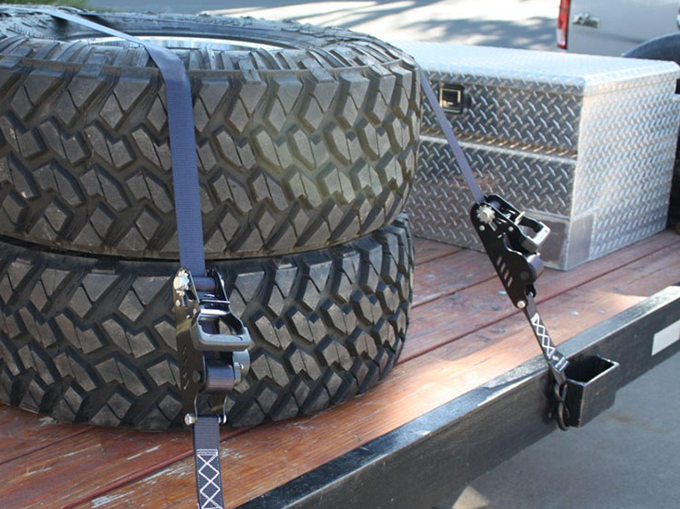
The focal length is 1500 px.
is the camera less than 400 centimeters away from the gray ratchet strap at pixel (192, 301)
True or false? True
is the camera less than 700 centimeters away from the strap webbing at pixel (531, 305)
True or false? True
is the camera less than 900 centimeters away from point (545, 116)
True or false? True
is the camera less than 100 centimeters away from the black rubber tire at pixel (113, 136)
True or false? False
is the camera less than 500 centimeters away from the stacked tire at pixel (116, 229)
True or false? True
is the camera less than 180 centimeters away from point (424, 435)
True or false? False
